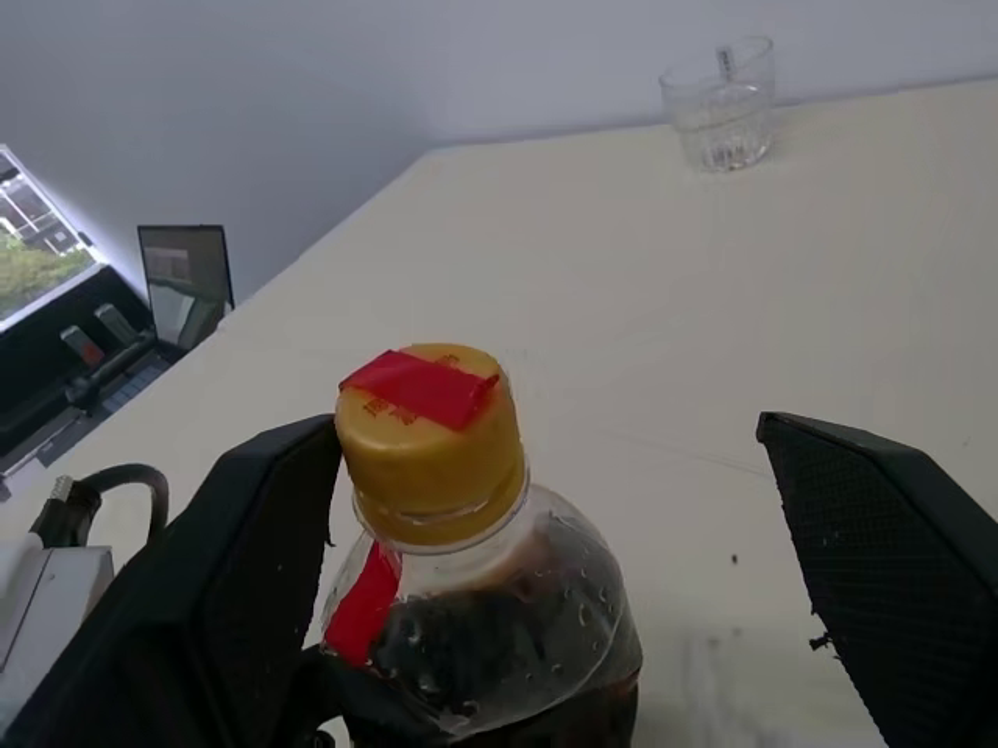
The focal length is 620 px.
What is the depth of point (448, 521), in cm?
8.7
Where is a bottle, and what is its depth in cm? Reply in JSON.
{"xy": [479, 600], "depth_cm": 10.2}
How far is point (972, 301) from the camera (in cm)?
28.7
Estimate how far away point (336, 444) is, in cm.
9.4
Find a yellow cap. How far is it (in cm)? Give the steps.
Position in the image: (434, 483)
Edges: (346, 464), (516, 426)
Size in the image = √((516 − 346)² + (464 − 426)²) = 174 px
True size ≈ 2.6 cm
Distance from the camera = focal length × true size / size in the image = 620 × 2.6 / 174 = 9.3 cm
